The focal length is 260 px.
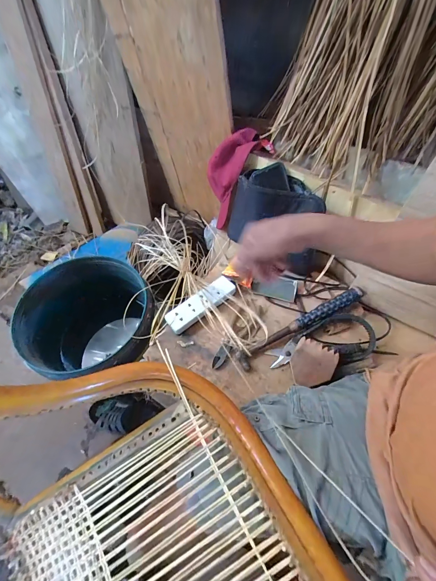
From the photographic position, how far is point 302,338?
20.57 inches

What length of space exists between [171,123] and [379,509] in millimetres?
1023

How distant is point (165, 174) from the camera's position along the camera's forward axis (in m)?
1.080

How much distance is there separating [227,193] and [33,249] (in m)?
1.143

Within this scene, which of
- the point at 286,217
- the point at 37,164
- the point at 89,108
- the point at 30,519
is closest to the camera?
the point at 286,217

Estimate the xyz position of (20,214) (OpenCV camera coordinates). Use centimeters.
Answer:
(-108.9, -42.1, 144.1)

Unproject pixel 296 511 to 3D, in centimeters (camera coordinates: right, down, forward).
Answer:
(10.2, 28.7, 33.8)

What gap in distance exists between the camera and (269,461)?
36.6 cm

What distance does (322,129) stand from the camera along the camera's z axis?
2.041 ft

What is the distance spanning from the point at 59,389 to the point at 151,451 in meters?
0.165

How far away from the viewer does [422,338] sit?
0.539 m

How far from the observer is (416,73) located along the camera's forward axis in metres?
0.515

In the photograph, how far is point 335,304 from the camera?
555 millimetres

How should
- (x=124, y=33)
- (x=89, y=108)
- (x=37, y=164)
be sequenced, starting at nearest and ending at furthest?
(x=124, y=33) < (x=89, y=108) < (x=37, y=164)

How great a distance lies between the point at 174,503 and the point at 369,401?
0.315 meters

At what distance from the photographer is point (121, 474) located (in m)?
0.392

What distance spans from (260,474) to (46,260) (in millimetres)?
1328

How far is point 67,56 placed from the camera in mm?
799

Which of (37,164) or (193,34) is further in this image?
(37,164)

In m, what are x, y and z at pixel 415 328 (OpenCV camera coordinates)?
(0.417, 0.081, 0.552)

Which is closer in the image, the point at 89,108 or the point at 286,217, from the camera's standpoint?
the point at 286,217

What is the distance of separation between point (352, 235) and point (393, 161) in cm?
37.8

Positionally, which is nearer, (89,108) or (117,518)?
(117,518)
